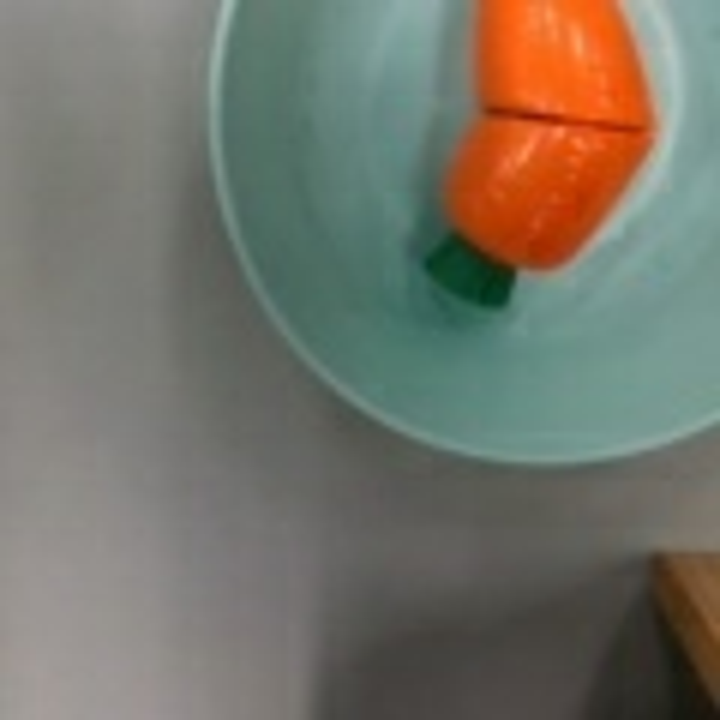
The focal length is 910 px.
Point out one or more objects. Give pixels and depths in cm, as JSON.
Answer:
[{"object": "carrot", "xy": [555, 141], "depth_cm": 17.3}, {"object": "bowl", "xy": [315, 183], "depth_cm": 19.7}]

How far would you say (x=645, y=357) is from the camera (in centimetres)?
19.9

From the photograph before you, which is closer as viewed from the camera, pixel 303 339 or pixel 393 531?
pixel 303 339

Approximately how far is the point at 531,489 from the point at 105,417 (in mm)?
112

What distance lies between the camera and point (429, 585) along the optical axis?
25.1 cm

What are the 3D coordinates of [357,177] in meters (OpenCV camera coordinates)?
(-0.007, -0.047, 0.203)

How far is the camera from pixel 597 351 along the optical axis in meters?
0.206

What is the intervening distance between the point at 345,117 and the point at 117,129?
1.99 inches

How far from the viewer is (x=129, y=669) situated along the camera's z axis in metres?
0.255

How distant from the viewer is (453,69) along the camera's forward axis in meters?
0.201

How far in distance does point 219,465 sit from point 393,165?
88 mm

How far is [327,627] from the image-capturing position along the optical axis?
254mm

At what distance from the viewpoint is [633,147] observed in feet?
0.572

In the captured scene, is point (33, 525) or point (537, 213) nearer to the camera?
point (537, 213)

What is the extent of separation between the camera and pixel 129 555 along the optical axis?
0.242 meters

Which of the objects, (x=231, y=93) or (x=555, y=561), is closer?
(x=231, y=93)

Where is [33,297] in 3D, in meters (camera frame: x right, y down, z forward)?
(-0.084, -0.022, 0.216)

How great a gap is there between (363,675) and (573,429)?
11.3cm
